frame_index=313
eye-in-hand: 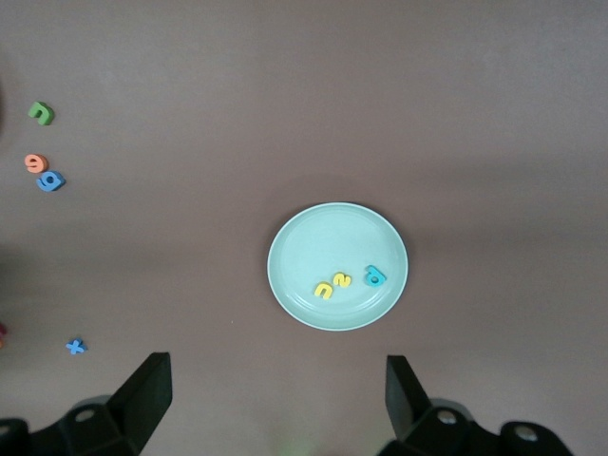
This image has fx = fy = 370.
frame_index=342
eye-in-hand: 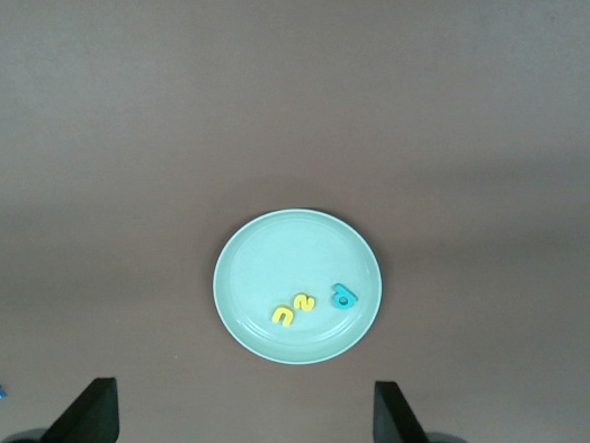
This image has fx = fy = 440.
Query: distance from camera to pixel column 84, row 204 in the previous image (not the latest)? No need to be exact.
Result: 53cm
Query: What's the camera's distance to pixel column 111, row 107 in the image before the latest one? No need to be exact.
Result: 49cm
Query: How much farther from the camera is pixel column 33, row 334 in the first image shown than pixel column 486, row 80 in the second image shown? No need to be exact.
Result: 14cm
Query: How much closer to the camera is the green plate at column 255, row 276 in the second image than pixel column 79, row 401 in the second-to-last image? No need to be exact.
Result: 12cm
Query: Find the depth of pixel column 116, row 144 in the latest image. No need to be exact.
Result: 50cm
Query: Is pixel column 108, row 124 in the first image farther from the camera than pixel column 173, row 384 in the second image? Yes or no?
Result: no
